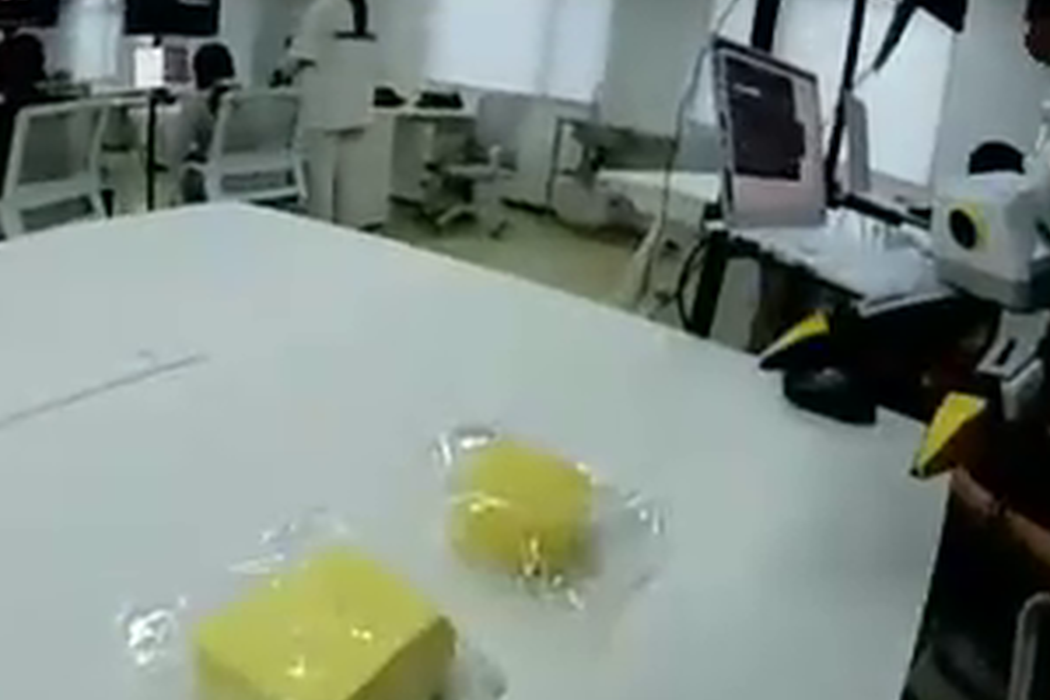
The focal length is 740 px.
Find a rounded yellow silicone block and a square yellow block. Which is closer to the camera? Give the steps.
Rounded yellow silicone block: at (516, 495), depth ~ 38.7 cm
Square yellow block: at (330, 656), depth ~ 26.8 cm
Depths: 26.8 < 38.7
Answer: square yellow block
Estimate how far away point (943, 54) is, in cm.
331.9
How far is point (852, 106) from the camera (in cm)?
147.3
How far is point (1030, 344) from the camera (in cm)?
31.3
